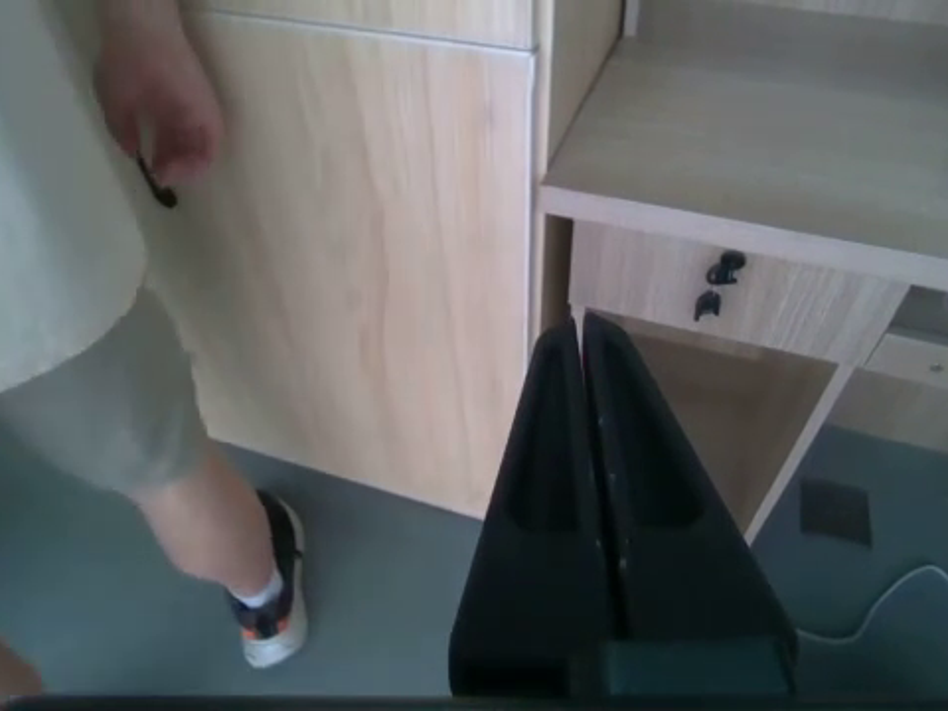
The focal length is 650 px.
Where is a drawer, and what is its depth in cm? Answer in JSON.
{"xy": [802, 309], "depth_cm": 58.2}
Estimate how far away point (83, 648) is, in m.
0.918
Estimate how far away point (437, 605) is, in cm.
96.8
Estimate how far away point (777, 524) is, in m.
1.099
